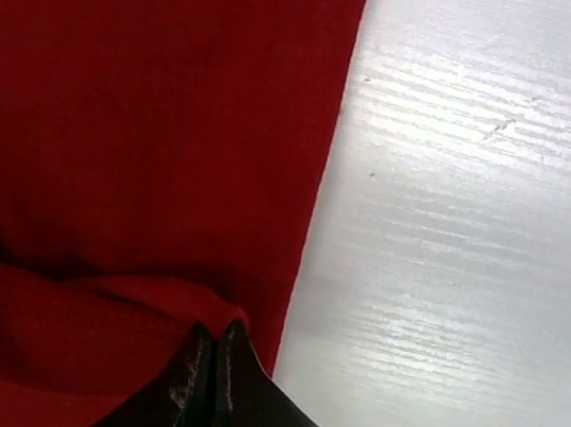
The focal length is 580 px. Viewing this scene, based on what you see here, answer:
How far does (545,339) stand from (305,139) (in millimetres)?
94

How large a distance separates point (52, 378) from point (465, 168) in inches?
5.12

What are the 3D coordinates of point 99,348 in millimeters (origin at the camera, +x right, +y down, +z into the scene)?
(-52, 38, 155)

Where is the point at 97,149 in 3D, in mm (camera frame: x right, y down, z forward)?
(-50, -17, 151)

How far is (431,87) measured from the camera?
155 mm

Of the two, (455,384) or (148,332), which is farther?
(455,384)

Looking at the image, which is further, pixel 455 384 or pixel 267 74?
pixel 455 384

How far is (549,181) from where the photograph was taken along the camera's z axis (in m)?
0.161

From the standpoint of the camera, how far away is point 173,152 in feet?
0.499

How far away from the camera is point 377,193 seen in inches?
6.38

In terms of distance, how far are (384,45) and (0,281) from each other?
0.122m

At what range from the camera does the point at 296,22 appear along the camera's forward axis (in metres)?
0.147

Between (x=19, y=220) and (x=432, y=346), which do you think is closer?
(x=19, y=220)

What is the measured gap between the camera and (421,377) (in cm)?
17.6

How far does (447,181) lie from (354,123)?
0.099 feet

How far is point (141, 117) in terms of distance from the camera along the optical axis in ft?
0.494

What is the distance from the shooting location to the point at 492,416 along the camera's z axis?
17.9 cm

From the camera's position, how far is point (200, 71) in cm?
15.0

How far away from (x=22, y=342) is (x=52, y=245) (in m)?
0.029

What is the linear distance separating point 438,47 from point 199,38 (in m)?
0.061

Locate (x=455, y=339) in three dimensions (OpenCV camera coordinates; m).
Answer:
(0.051, 0.038, 0.173)
